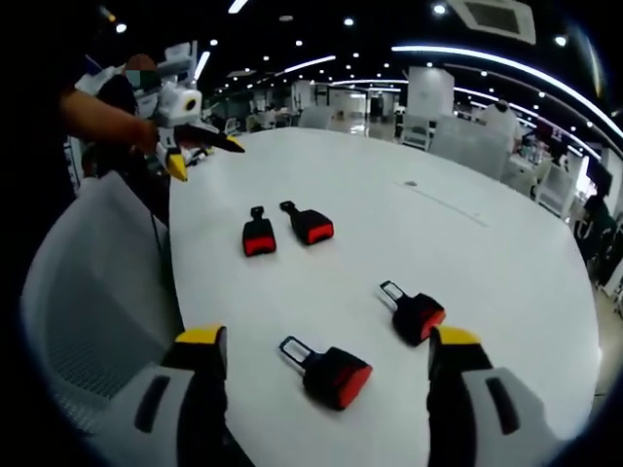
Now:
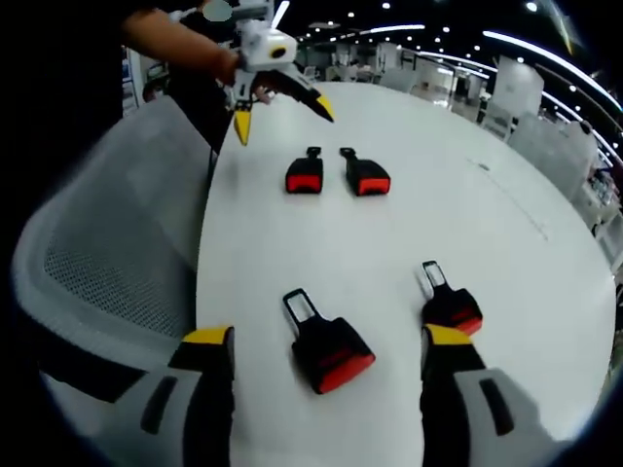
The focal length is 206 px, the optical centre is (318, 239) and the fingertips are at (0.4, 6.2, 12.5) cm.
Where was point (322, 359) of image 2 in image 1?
[334, 379]
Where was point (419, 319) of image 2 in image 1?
[392, 328]
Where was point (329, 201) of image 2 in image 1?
[285, 256]
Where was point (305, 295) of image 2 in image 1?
[296, 340]
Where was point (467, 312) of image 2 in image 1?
[429, 309]
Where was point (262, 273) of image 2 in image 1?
[252, 332]
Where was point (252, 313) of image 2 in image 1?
[258, 367]
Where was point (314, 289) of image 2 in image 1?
[301, 332]
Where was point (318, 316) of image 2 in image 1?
[314, 353]
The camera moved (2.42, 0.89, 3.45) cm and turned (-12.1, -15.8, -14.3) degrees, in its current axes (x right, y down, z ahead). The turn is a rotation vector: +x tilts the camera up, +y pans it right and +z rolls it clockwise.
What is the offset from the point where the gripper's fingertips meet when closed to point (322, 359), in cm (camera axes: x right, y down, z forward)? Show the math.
In image 1: (334, 379)
Lens distortion: too large to triangulate
Estimated depth ≈ 12.1 cm
Right of the camera ≈ 0.2 cm
Down from the camera ≈ 8.0 cm
Offset = (right, down, depth) - fingertips = (0.2, 8.0, 12.1) - (0.4, 6.2, 12.5) = (-0.2, 1.8, -0.4) cm
Between the fingers? no
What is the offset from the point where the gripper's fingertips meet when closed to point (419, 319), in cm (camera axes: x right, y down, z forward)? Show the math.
In image 1: (392, 328)
Lens distortion: too large to triangulate
Estimated depth ≈ 16.2 cm
Right of the camera ≈ 9.2 cm
Down from the camera ≈ 7.3 cm
Offset = (right, down, depth) - fingertips = (9.2, 7.3, 16.2) - (0.4, 6.2, 12.5) = (8.8, 1.1, 3.7) cm
Between the fingers? no
